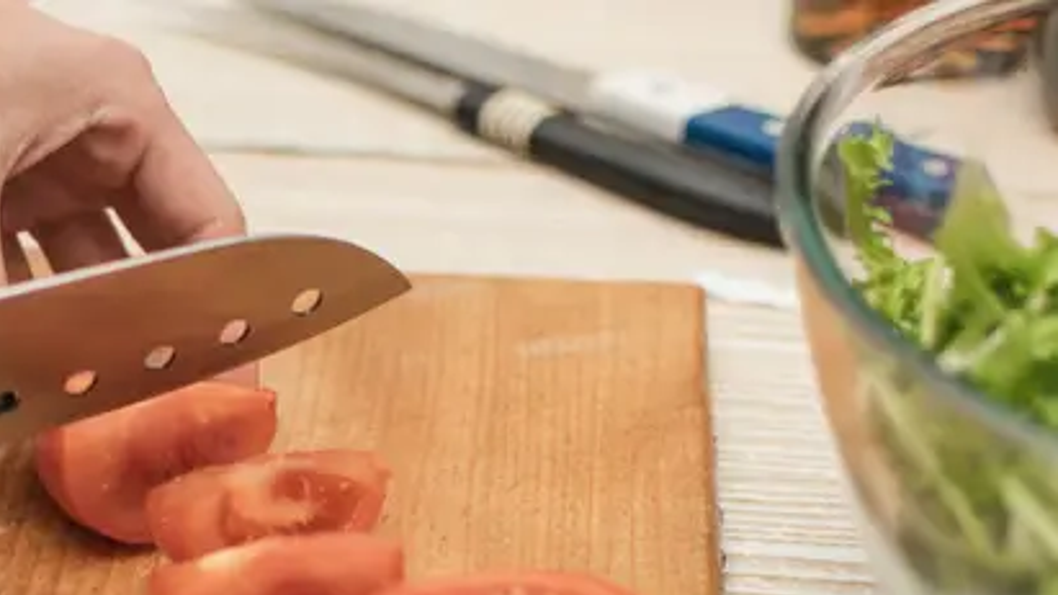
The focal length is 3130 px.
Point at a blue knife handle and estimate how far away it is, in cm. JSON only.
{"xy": [763, 140], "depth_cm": 92.1}
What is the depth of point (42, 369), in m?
0.743
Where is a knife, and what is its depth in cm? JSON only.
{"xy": [91, 343], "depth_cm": 74.5}
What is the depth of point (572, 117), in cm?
96.8
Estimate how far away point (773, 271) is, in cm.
90.2
